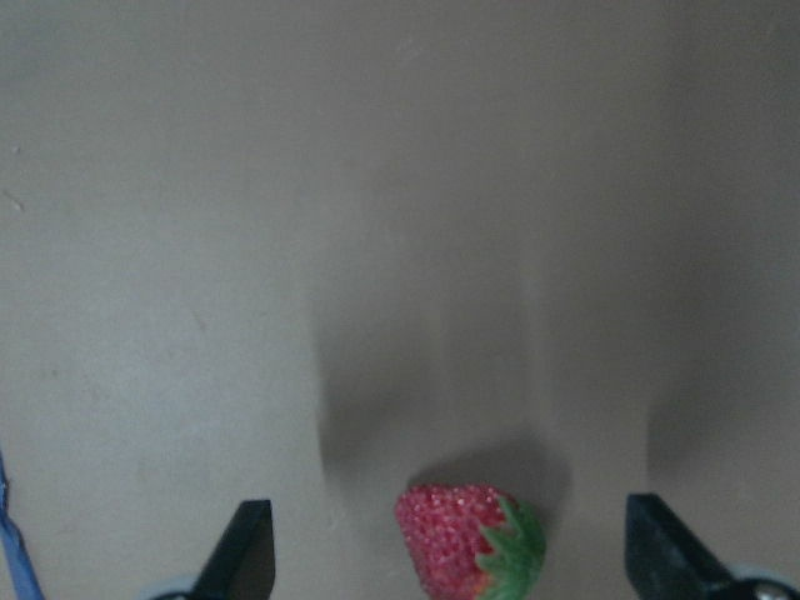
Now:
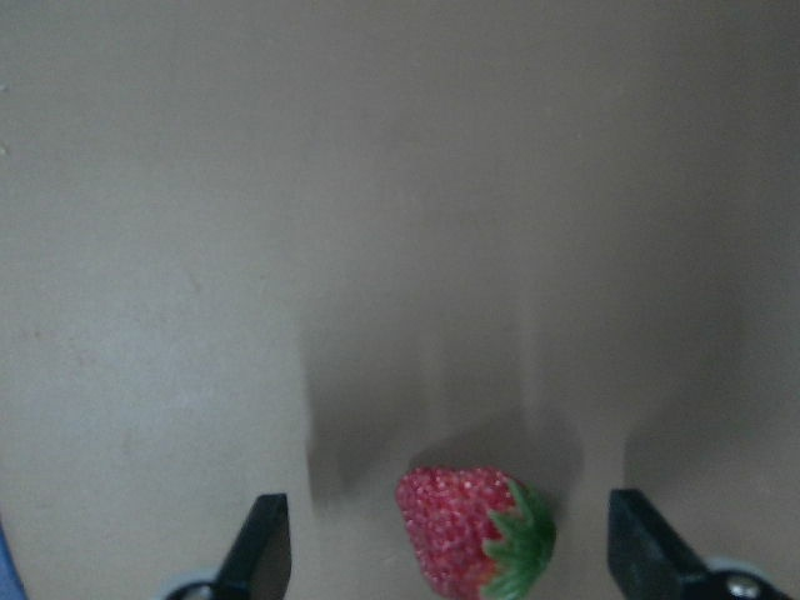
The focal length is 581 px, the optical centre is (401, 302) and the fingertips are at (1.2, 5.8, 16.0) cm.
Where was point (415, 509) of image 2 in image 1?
[413, 526]
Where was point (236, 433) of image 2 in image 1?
[244, 458]
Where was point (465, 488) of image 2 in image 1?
[459, 505]
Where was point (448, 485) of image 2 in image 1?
[442, 503]
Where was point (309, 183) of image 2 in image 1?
[302, 226]
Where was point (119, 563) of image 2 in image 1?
[137, 583]
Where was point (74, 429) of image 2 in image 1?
[92, 459]
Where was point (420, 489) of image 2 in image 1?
[417, 507]
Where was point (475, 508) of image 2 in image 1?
[468, 524]
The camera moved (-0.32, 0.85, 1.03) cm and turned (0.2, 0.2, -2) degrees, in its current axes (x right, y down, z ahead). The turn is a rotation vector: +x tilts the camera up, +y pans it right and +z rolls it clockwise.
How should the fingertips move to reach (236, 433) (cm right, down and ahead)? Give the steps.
Match in image 1: (244, 458)
Lens distortion: small
Corrected for the turn = (244, 458) rotated by (-0.2, -0.2, 2) degrees = (236, 455)
Parallax in y = 455 - 433 = 22 px
Pixels from centre = 455 - 302 = 153 px
Depth = (focal length × move down - pixels from centre × move ahead) / parallax = (581 × 0.85 - 153 × 1.03) / 22 = (493.85 - 157.59) / 22 = 336.26 / 22 = 15.3 cm
Right of the camera = (x - centre x) × depth / focal length = (236 - 401) × 15.3 / 581 = -4.3 cm
Down from the camera = (y - centre y) × depth / focal length = (433 - 302) × 15.3 / 581 = 3.4 cm
From the fingertips = (right, down, depth) - fingertips = (-4.3, 3.4, 15.3) - (1.2, 5.8, 16.0) = (-5.5, -2.4, -0.7) cm
Is that point where the fingertips would close? no
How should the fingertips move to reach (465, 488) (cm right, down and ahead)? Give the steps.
Match in image 1: (459, 505)
Lens distortion: small
Corrected for the turn = (459, 505) rotated by (-0.2, -0.2, 2) degrees = (450, 509)
Parallax in y = 509 - 488 = 21 px
Pixels from centre = 509 - 302 = 207 px
Depth = (focal length × move down - pixels from centre × move ahead) / parallax = (581 × 0.85 - 207 × 1.03) / 21 = (493.85 - 213.21) / 21 = 280.64 / 21 = 13.4 cm
Right of the camera = (x - centre x) × depth / focal length = (465 - 401) × 13.4 / 581 = 1.5 cm
Down from the camera = (y - centre y) × depth / focal length = (488 - 302) × 13.4 / 581 = 4.3 cm
From the fingertips = (right, down, depth) - fingertips = (1.5, 4.3, 13.4) - (1.2, 5.8, 16.0) = (0.3, -1.5, -2.6) cm
Is that point where the fingertips would close? maybe
